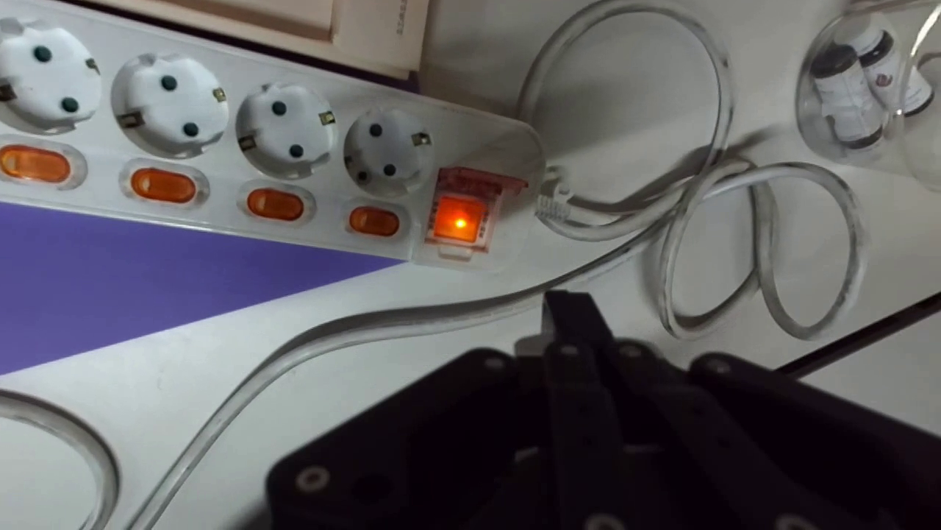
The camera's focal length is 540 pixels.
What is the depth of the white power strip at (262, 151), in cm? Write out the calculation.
Physical span ~ 7.3 cm
Endpoints: (250, 236), (276, 59)
Span in the image = sqrt((276 - 250)**2 + (236 - 59)**2) = 179 px
Depth = focal length * physical span / span in the image = 540 * 7.3 / 179 = 22.0 cm
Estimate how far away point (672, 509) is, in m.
0.083
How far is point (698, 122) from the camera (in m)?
0.327
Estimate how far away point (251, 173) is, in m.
0.219
